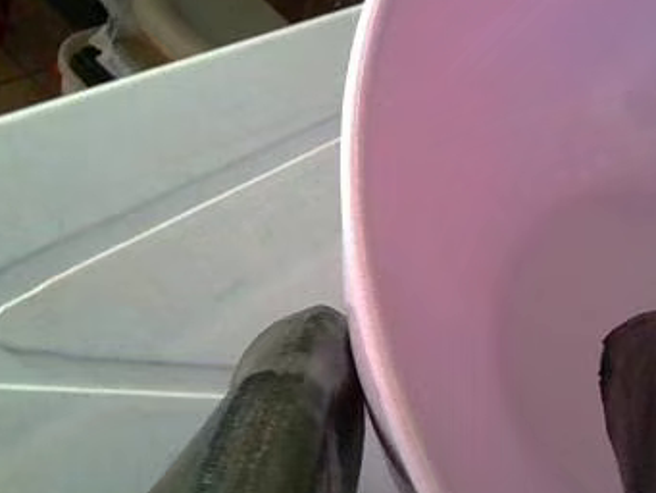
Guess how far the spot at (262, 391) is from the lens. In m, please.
0.075 m.
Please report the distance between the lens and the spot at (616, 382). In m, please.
0.086 m.
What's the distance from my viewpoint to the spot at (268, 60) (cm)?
17.1 cm.
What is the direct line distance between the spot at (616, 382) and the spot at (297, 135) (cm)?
9.1 cm.
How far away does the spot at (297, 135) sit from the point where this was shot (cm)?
15.9 cm.
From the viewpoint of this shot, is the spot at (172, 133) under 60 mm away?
No.
